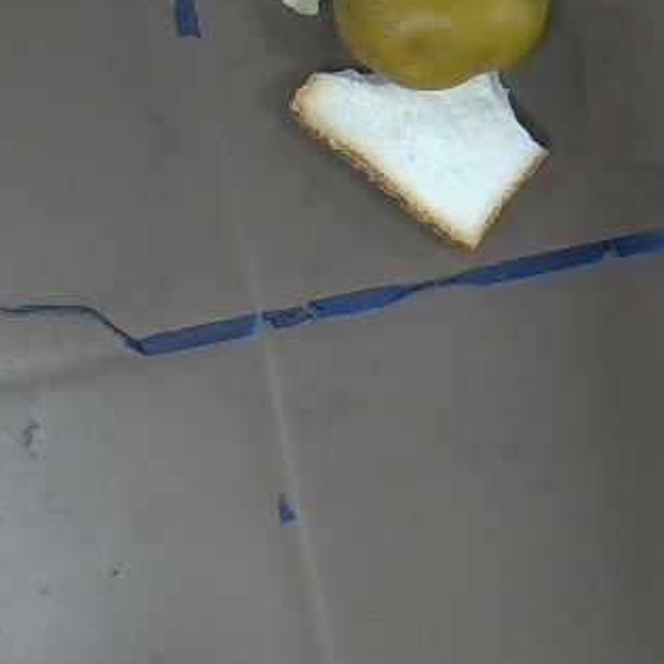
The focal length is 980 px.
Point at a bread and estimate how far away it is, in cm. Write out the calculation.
Location: (447, 152)
Edge pixels: (369, 74), (514, 193)
Size in pixels = sqrt((514 - 369)^2 + (193 - 74)^2) = 188 px
Real size: about 8.6 cm
Distance from the camera = focal length * real size / size in pixels = 980 * 8.6 / 188 = 44.8 cm
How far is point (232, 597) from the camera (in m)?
0.505
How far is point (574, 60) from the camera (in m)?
0.459
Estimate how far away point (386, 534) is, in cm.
50.1
